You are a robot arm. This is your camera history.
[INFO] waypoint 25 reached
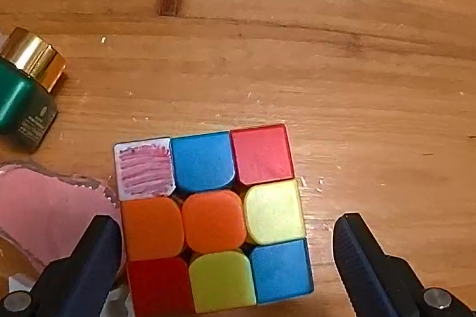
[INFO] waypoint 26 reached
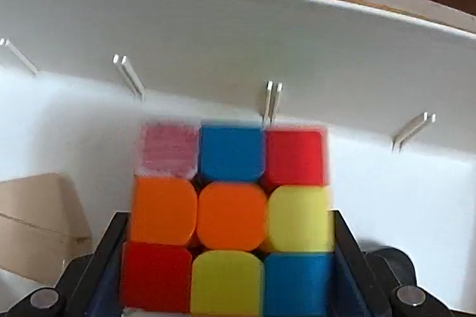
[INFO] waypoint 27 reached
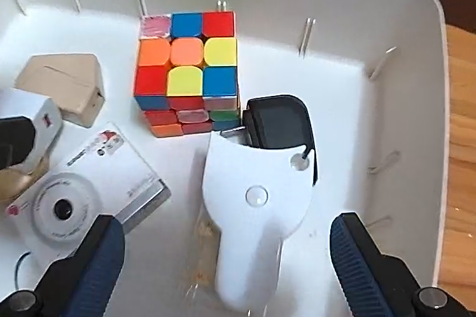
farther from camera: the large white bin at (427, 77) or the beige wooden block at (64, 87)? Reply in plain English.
The beige wooden block, it's more distant.

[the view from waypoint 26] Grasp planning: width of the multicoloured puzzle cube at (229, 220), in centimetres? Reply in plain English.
I'd say 5.5 centimeters.

